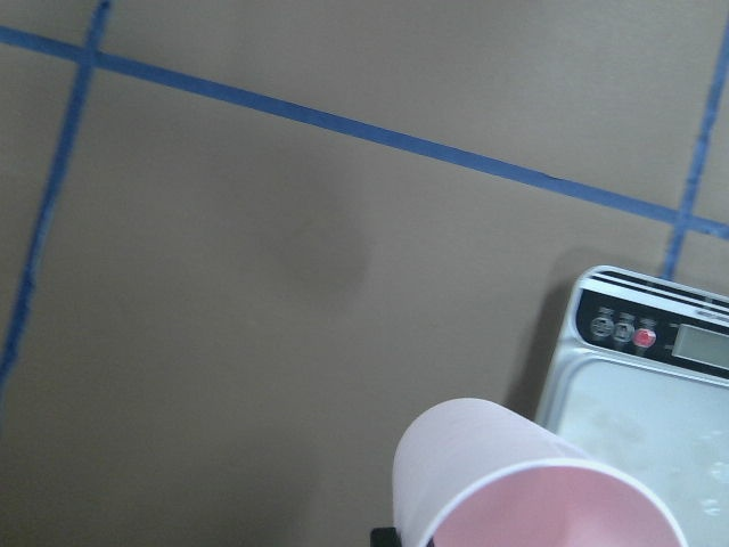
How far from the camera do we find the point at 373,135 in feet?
1.118

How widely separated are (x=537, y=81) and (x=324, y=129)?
144mm

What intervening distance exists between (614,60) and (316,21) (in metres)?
0.198

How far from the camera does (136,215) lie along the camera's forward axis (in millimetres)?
334

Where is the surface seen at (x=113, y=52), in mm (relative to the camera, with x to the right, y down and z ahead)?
(-156, -139, 328)

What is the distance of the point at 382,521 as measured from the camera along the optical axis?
0.355 m

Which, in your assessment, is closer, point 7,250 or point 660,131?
point 7,250

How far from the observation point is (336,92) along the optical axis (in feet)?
1.112

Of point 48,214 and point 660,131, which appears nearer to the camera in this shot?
point 48,214

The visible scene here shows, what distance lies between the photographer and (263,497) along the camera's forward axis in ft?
1.143

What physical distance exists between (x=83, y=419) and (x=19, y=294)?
88mm

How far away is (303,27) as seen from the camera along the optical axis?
33.5cm

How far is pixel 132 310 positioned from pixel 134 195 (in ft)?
0.239

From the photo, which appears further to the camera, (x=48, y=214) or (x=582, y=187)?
(x=582, y=187)

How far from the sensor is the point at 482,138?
0.348 m

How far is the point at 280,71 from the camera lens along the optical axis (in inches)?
13.22

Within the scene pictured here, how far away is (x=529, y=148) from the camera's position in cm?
35.0

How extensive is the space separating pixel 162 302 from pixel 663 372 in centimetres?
31.8

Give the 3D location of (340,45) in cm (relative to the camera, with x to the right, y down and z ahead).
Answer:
(-1.6, -14.8, 33.8)

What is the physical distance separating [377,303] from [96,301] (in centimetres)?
17.9

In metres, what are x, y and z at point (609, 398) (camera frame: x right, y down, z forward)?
(0.152, 0.075, 0.328)
